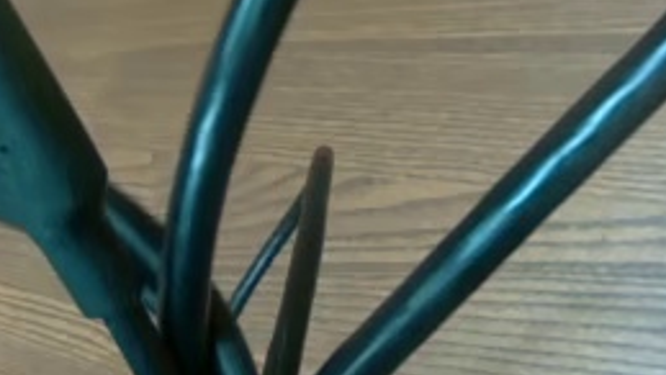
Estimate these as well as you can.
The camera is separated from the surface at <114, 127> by 64.2 centimetres.
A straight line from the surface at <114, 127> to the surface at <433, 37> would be 26.6 centimetres long.
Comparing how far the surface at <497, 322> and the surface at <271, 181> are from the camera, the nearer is the surface at <497, 322>.
